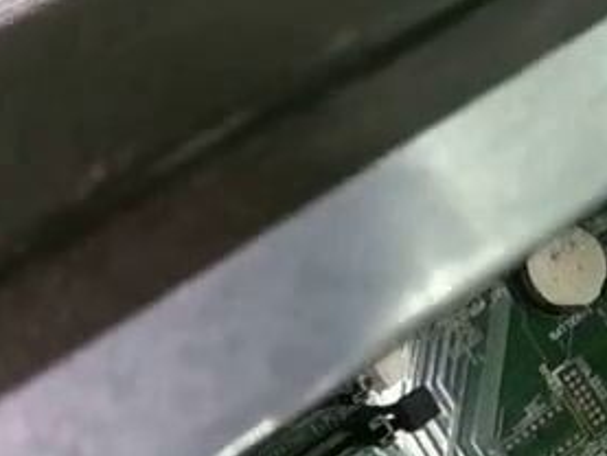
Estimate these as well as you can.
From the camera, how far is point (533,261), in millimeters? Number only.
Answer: 206
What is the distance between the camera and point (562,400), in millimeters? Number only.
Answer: 208
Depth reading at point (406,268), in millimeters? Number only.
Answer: 36
